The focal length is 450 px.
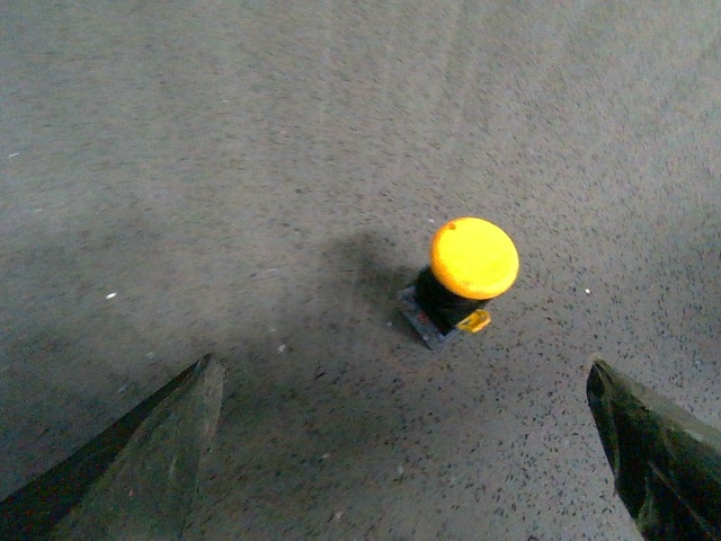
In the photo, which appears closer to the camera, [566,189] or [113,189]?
[113,189]

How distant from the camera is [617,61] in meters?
0.367

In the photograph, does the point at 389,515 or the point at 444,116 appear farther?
the point at 444,116

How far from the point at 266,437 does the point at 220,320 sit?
0.063m

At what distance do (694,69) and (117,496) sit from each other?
48.6 centimetres

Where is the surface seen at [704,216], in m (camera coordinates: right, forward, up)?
(0.226, 0.292, 0.040)

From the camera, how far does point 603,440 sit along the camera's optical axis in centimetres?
9.3

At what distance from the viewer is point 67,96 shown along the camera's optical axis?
29.1 cm

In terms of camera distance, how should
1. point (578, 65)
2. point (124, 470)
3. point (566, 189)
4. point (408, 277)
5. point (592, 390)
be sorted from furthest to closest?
point (578, 65) > point (566, 189) > point (408, 277) > point (592, 390) > point (124, 470)

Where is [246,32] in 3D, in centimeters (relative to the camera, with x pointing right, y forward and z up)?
(-8.6, 33.7, 18.5)

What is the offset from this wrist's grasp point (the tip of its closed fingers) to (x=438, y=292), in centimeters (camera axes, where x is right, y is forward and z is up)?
(2.5, 9.1, 1.5)

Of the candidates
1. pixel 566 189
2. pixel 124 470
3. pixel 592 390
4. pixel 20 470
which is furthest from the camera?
pixel 566 189

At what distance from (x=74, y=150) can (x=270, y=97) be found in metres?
0.126

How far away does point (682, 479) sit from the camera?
7.3 centimetres

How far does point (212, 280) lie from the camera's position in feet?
0.773

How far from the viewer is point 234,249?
0.246 meters

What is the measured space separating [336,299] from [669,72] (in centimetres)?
34.8

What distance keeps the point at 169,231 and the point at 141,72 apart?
0.137 meters

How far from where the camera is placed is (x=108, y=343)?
216 mm

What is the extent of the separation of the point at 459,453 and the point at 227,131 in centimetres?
23.2

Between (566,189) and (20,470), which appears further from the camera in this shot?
(566,189)

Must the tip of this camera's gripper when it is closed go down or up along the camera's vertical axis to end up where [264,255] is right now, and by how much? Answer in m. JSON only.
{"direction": "up", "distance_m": 0.033}

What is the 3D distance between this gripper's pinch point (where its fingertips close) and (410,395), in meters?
0.120

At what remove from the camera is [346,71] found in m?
0.325

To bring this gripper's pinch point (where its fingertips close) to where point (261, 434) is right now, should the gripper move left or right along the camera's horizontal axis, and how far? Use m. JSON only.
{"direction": "left", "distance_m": 0.053}

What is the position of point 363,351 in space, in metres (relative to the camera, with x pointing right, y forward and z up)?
(0.002, 0.224, -0.037)

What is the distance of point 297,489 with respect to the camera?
0.627 feet
